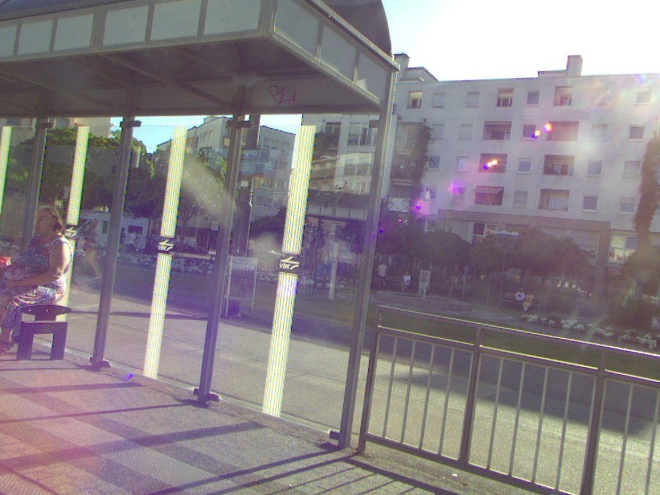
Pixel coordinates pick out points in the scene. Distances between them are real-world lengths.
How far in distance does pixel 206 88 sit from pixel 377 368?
499 centimetres

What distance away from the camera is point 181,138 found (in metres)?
5.12

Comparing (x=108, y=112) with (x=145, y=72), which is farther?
(x=108, y=112)

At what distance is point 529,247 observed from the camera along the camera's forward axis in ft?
120

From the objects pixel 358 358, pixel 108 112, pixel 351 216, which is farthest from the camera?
pixel 351 216

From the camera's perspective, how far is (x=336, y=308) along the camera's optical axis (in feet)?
55.5

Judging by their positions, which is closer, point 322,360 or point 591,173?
point 322,360

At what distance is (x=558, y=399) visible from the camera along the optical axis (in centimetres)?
855

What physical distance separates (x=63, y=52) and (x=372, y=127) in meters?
2.02

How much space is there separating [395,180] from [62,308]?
5324 centimetres

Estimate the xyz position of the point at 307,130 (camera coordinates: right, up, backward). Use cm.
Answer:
(-16, 83, -449)

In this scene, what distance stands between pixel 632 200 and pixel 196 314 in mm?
44023

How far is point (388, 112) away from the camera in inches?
159

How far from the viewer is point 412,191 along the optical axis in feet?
185

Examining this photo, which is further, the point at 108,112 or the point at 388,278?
the point at 388,278

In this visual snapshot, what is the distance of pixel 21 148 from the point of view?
43321mm

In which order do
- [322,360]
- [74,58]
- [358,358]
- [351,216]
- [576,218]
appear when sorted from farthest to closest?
1. [576,218]
2. [351,216]
3. [358,358]
4. [322,360]
5. [74,58]

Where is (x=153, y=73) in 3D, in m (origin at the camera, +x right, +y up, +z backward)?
(-1.16, 1.10, -4.00)

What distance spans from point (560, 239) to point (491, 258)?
1468 centimetres

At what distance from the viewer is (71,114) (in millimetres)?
5811

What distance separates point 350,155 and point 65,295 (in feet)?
182

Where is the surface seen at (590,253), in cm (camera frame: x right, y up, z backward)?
(2129, -49, -4912)

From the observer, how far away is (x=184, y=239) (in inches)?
3149
